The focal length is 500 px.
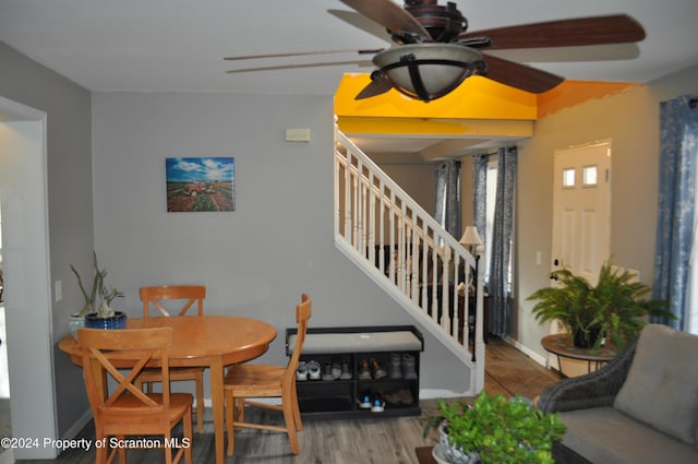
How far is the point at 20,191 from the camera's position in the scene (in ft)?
10.1

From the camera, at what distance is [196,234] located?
3.97 metres

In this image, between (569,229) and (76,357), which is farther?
(569,229)

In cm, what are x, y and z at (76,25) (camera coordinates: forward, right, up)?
(240, -131, 99)

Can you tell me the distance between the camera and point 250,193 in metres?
3.98

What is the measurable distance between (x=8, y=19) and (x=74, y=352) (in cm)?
177

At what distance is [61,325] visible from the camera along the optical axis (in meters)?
3.34

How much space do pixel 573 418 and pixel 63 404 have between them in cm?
317

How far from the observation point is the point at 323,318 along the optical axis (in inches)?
161

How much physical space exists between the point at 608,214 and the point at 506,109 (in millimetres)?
1631

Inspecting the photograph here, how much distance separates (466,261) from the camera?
412cm

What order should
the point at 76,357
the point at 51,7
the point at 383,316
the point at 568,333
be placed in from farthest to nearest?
1. the point at 383,316
2. the point at 568,333
3. the point at 76,357
4. the point at 51,7

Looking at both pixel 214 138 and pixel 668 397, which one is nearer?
pixel 668 397

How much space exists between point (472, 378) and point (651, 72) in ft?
8.66

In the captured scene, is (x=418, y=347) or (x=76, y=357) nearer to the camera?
(x=76, y=357)

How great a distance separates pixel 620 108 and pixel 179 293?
370 cm

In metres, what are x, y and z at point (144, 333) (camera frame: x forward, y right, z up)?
(2.51, -1.03, -0.51)

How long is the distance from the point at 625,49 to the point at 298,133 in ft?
7.49

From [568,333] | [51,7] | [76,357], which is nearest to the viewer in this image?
[51,7]

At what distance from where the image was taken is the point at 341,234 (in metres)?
4.57

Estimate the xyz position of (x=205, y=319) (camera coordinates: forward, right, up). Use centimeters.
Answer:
(366, -105, -64)

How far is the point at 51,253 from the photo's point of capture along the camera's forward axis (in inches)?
126

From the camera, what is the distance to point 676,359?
2.55m
